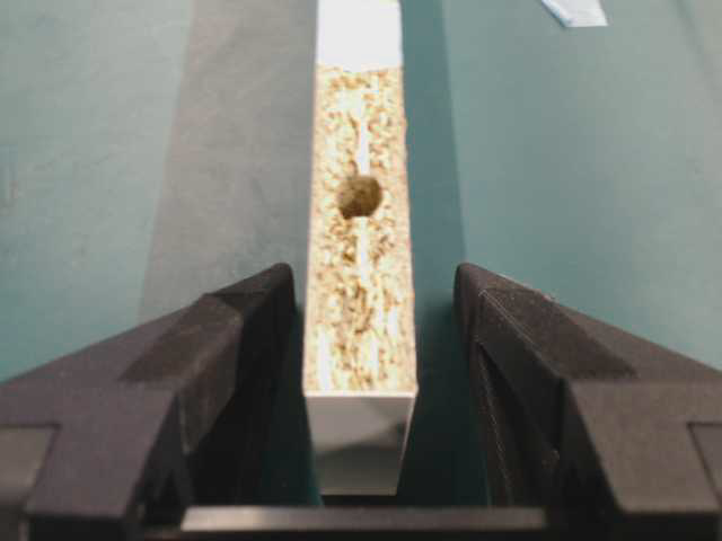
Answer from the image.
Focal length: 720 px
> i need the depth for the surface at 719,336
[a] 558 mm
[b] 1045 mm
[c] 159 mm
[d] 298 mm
c
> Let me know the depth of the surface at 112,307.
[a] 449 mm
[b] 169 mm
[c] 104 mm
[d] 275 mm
b
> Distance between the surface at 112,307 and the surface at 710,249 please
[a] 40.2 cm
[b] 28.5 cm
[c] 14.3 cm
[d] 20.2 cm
c
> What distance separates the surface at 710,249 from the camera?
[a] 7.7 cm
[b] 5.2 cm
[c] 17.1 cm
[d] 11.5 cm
c
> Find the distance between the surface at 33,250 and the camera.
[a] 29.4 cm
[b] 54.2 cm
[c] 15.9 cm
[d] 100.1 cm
c
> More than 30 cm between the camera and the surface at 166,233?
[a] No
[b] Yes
a
